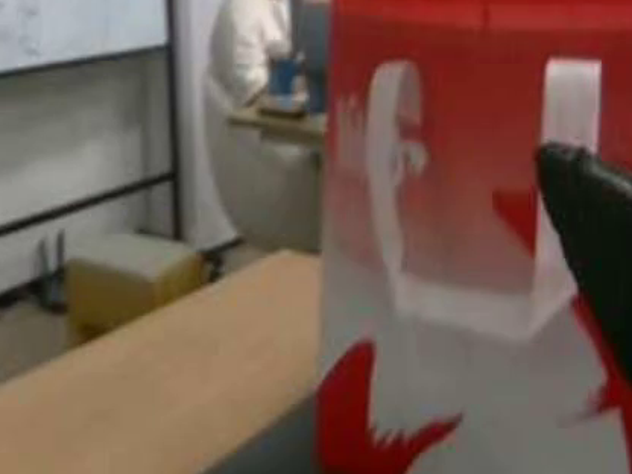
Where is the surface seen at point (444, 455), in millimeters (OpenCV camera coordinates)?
(80, 106, 530)

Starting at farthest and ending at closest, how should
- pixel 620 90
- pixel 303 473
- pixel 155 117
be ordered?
pixel 155 117 > pixel 303 473 > pixel 620 90

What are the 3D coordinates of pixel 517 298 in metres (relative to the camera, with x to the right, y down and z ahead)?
(0.114, 0.025, 0.471)

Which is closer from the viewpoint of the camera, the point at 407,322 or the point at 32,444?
the point at 407,322

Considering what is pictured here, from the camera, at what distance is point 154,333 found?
2.725 ft

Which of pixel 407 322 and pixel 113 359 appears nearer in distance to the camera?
pixel 407 322

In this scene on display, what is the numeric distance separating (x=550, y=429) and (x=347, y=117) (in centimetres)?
19.1

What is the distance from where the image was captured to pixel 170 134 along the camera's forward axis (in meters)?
3.512

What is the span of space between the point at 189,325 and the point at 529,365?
1.502 ft

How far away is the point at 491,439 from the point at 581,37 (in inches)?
7.67

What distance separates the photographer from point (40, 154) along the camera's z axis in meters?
3.021

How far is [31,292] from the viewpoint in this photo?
3072 mm

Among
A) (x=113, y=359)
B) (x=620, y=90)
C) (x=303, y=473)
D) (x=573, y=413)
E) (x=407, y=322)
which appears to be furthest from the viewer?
(x=113, y=359)

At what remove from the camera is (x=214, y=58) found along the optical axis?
2486mm

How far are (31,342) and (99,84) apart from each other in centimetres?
98.6

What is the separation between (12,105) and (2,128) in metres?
0.085

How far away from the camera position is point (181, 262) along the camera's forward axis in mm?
2180

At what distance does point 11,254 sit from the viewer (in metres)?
2.977

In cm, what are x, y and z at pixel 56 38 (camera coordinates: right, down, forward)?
(-102.4, -58.6, 278.9)

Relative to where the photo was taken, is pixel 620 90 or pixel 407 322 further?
pixel 407 322

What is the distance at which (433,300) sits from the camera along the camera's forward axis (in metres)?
0.512

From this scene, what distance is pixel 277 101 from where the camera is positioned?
190.9 centimetres

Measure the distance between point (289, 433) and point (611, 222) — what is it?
22.45 inches
